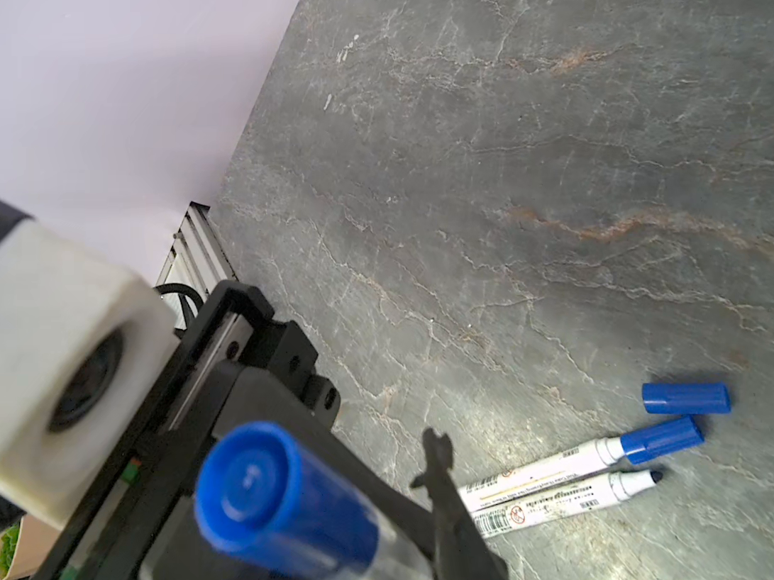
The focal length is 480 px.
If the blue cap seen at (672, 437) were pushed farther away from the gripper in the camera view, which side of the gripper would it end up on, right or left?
Right

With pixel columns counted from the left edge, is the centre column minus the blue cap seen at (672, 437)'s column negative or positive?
Negative

